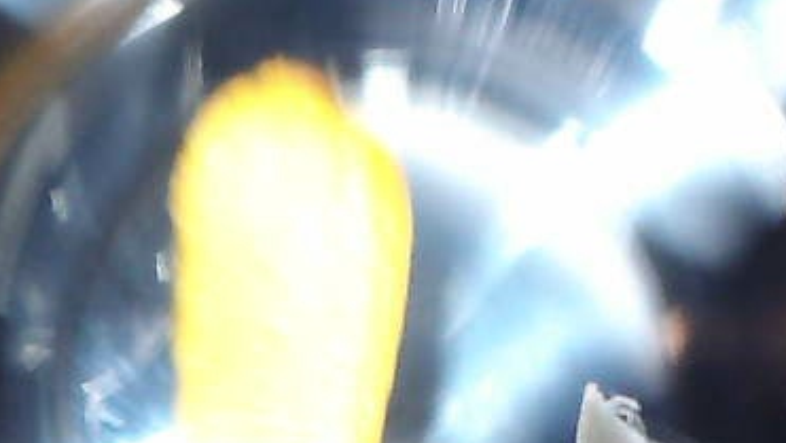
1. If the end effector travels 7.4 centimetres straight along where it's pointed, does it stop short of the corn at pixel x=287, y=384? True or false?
False.
